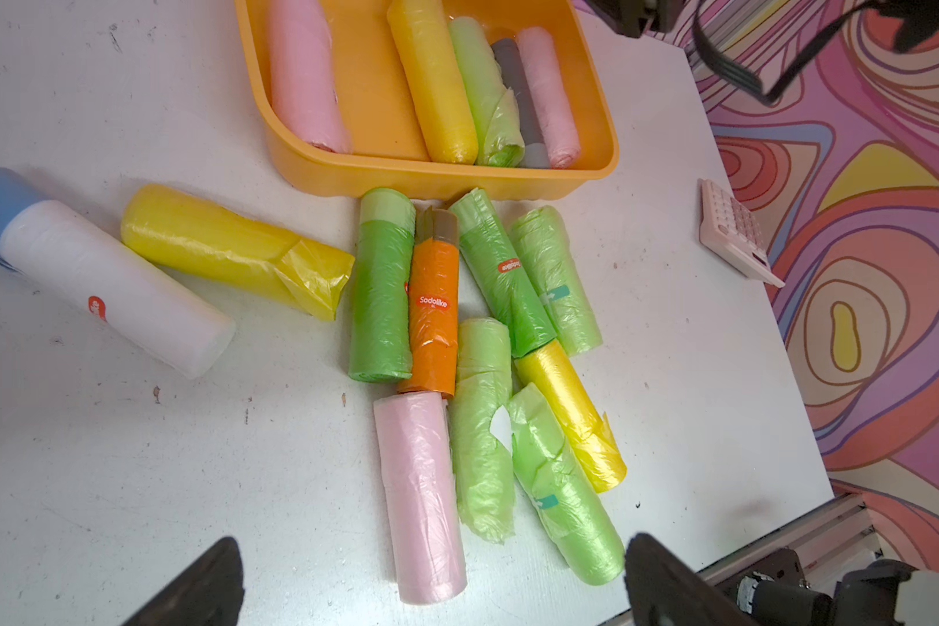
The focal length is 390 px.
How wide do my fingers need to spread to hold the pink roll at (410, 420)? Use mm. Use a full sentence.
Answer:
Edge to edge, the pink roll at (410, 420) spans 48 mm.
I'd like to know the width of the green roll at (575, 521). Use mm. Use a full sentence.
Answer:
To grasp the green roll at (575, 521), the gripper must open about 47 mm.
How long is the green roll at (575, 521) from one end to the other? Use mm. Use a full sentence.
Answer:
Physically, the green roll at (575, 521) is about 157 mm in length.
